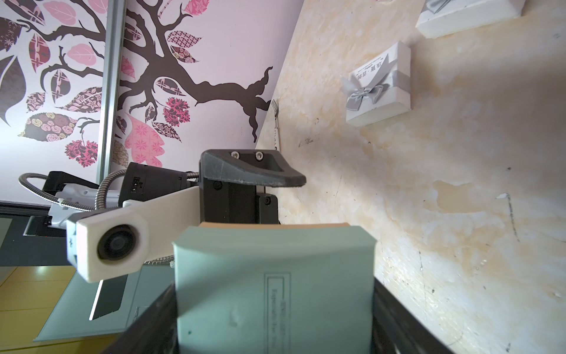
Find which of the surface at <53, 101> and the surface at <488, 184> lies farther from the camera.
the surface at <53, 101>
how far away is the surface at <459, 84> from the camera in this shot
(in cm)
approximately 20.1 cm
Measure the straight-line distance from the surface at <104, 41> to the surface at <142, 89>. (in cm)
approximately 12.4 cm
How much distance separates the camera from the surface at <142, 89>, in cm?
approximately 57.1 cm
